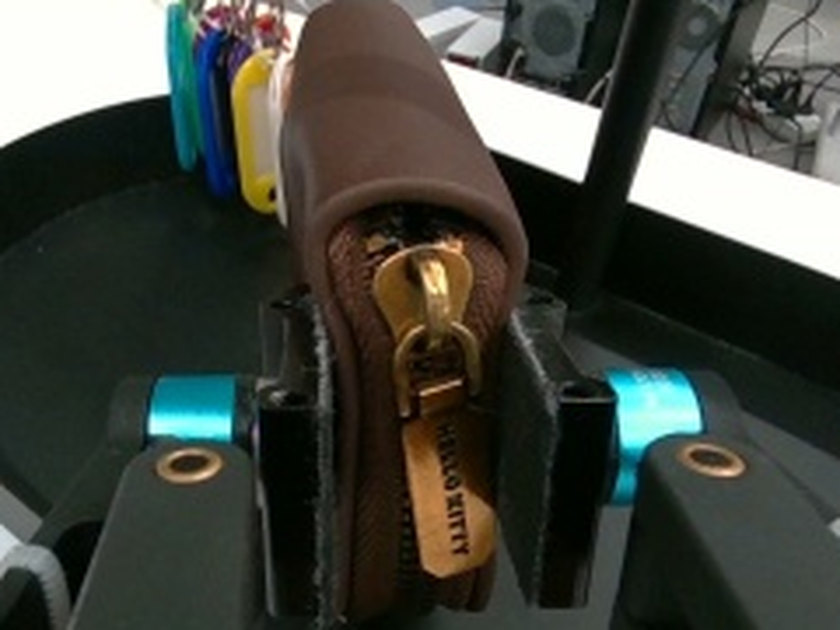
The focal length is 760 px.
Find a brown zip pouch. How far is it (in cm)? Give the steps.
Location: (404, 225)
Endpoints: (322, 311), (517, 294)
Size in pixels = √((517 − 322)² + (311 − 294)²) = 196 px
Physical size ≈ 2.6 cm
Depth = focal length × physical size / size in pixels = 760 × 2.6 / 196 = 10.1 cm
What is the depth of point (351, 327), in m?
0.099
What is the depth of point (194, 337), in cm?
20.3
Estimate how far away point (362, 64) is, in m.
0.127
